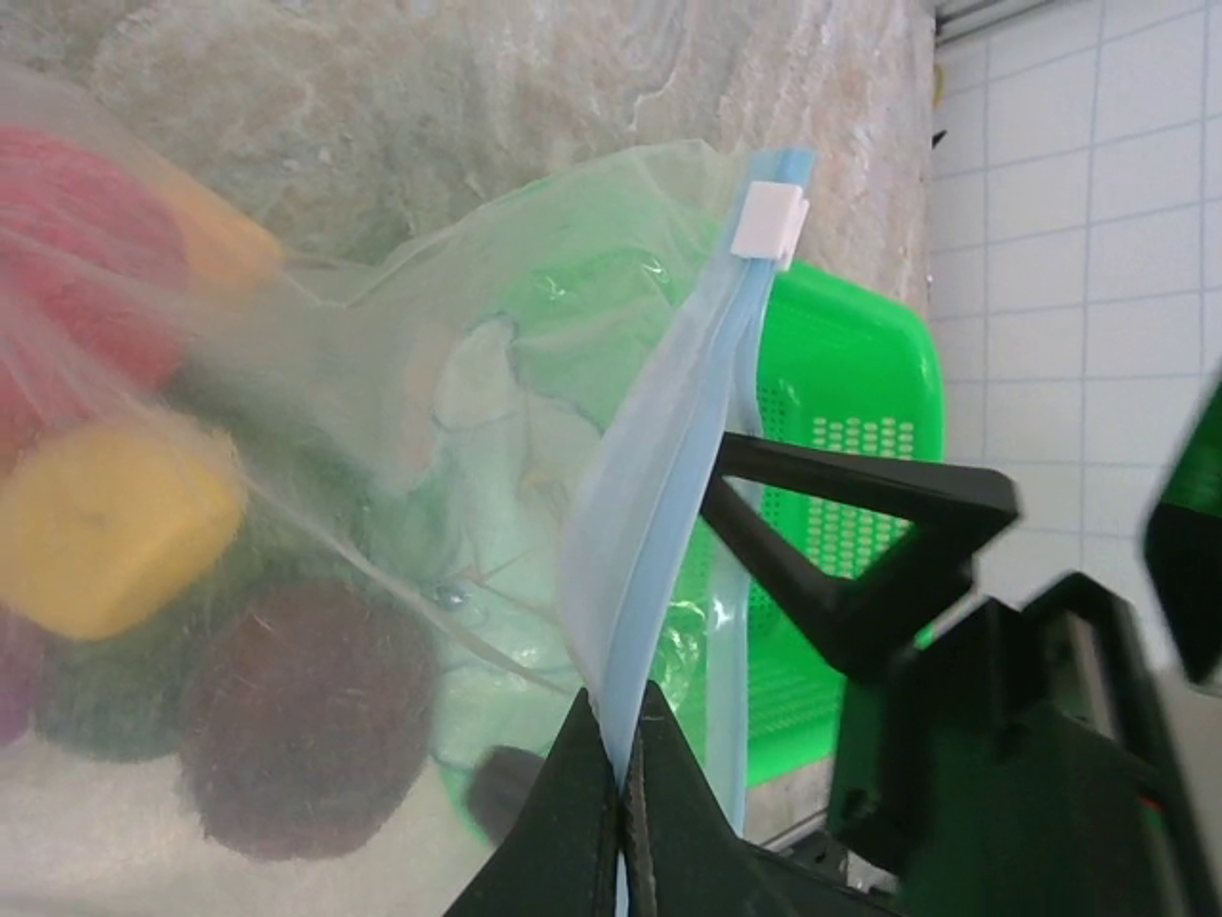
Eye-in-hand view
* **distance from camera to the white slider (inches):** 6
